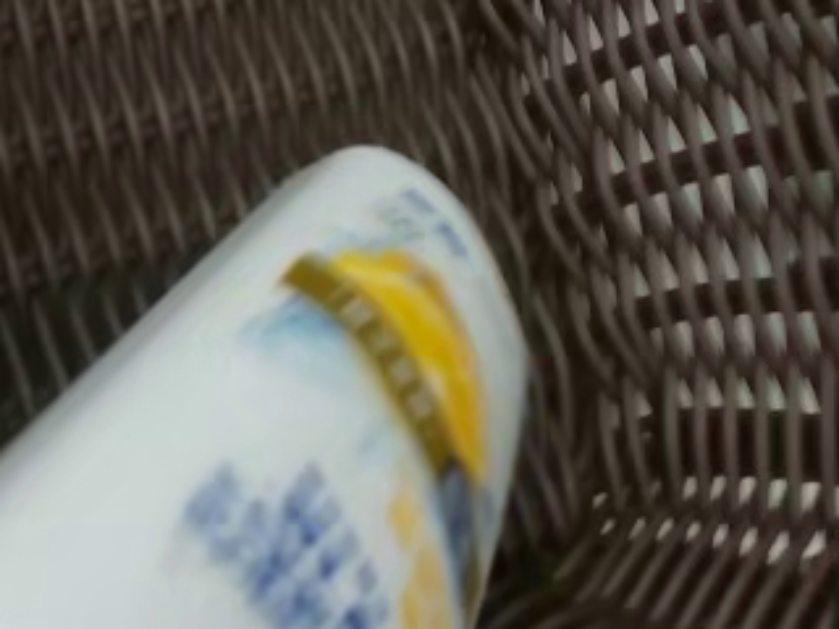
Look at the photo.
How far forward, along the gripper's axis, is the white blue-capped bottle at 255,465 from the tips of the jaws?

5.0 cm along the approach axis.

